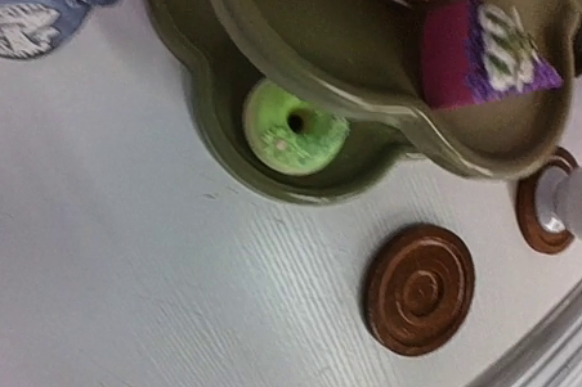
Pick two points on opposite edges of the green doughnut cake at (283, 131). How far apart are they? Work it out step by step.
True size ≈ 6.6 cm
Edge pixels: (244, 111), (334, 157)
Size in the image = √((334 − 244)² + (157 − 111)²) = 101 px
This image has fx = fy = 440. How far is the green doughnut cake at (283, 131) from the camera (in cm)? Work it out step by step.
Distance = focal length × true size / size in the image = 440 × 6.6 / 101 = 28.8 cm
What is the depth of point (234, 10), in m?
0.145
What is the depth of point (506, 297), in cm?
36.9
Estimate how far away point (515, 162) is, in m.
0.187
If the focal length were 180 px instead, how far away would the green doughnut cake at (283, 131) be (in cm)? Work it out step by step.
Distance = focal length × true size / size in the image = 180 × 6.6 / 101 = 11.8 cm
